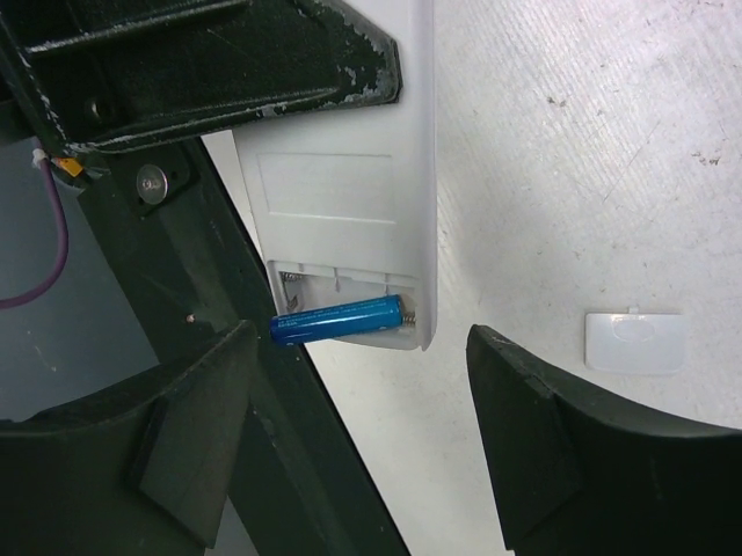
the white lid near (634,342) ahead of fingertips along the gripper's axis	52 mm.
fingertip distance (the blue battery)	11 mm.
the white lid near (634,342) L/R of the fingertips	Right.
